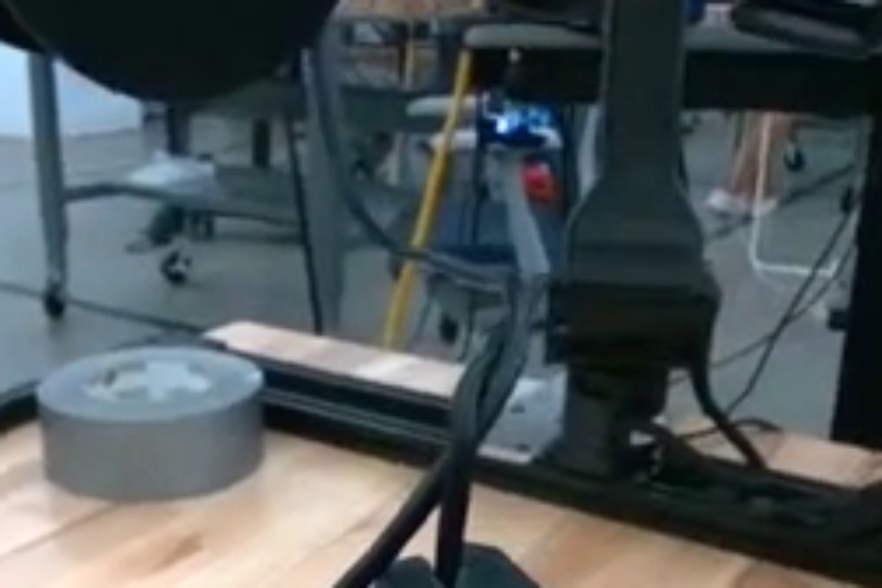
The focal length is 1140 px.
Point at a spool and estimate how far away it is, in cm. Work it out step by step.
Pixel: (152, 421)
Opposite edges: (43, 425), (260, 425)
Span in the image = 260 - 43 = 217 px
Real span ≈ 12.5 cm
Distance = focal length × real span / span in the image = 1140 × 12.5 / 217 = 65.7 cm
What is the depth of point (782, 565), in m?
0.569
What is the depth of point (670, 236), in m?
0.575
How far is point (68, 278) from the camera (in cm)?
383.1
